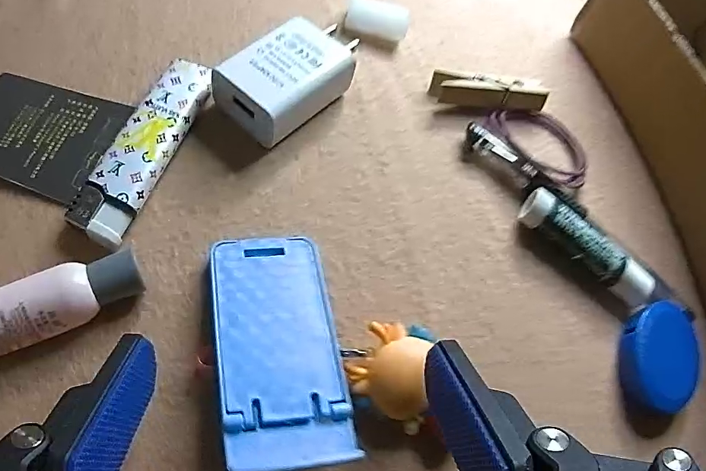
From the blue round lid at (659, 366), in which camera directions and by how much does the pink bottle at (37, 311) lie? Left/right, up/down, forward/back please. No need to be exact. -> Left 226 mm, up 32 mm, back 13 mm
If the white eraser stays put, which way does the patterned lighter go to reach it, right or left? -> Right
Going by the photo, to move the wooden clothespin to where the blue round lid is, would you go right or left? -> Right
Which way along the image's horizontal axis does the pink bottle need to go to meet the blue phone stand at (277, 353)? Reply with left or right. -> Right
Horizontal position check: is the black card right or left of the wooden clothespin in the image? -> Left
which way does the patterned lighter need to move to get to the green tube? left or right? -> Right
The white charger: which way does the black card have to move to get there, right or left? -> Right
